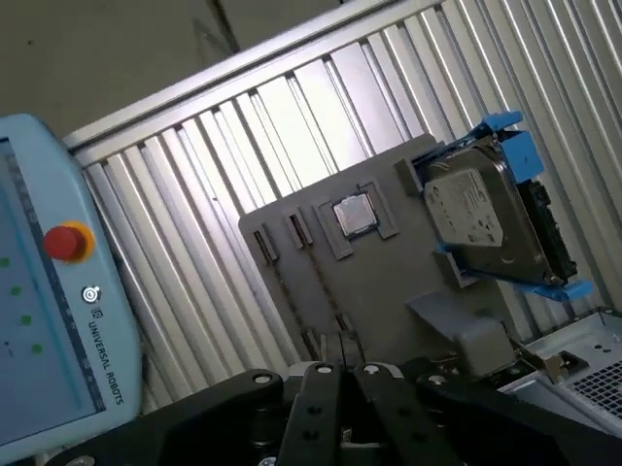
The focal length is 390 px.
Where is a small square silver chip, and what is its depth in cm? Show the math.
Position in the image: (355, 214)
Edge pixels: (348, 197), (362, 231)
Size in the image = sqrt((362 - 348)^2 + (231 - 197)^2) = 37 px
Physical size: about 3.3 cm
Depth = focal length * physical size / size in the image = 390 * 3.3 / 37 = 34.8 cm
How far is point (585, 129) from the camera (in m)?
0.37
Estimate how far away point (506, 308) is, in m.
0.38
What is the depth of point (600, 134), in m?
0.38
